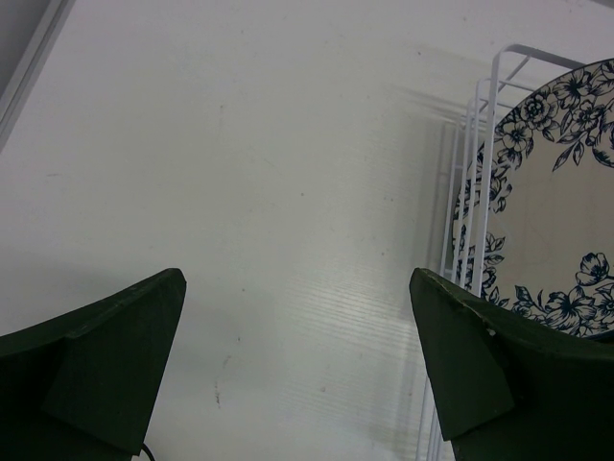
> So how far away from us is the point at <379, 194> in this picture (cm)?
38.9 cm
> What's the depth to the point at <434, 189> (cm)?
39.9 cm
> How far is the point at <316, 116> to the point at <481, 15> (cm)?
25.2 cm
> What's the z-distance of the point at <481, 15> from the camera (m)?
0.450 m
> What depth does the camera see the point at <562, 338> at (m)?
0.078 m
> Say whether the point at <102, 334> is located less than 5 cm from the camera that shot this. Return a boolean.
false
